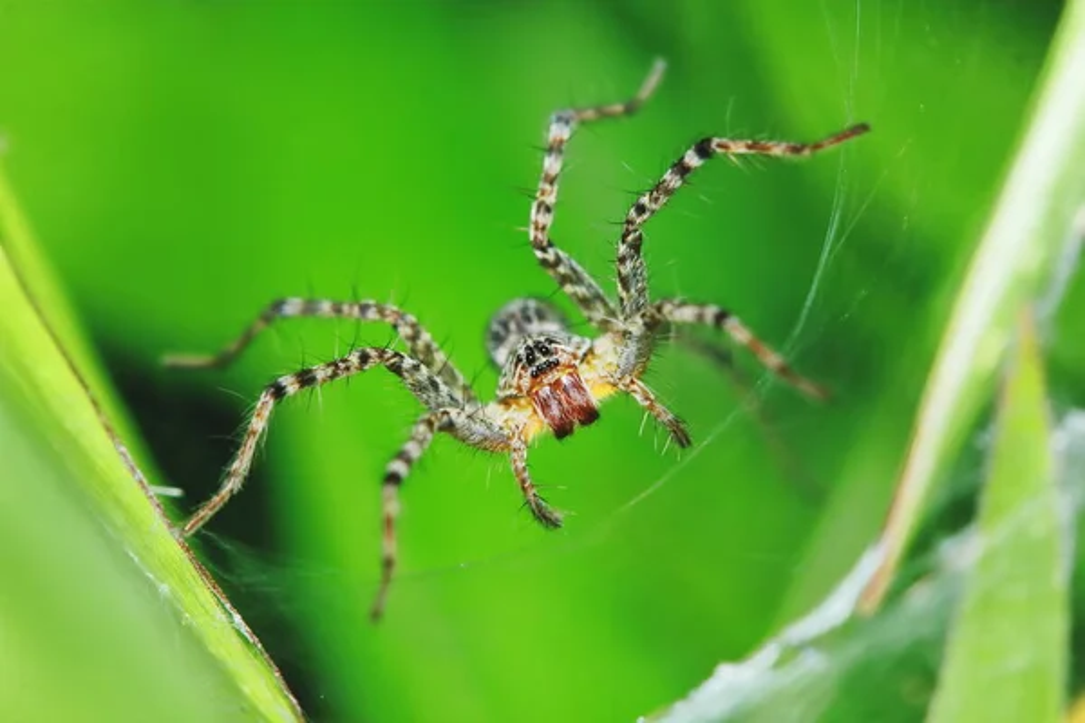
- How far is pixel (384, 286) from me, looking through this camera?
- 6.5 cm
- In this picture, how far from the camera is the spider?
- 6.6 cm
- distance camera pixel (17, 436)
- 4.8 cm
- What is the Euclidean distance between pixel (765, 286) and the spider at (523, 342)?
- 0.9 cm
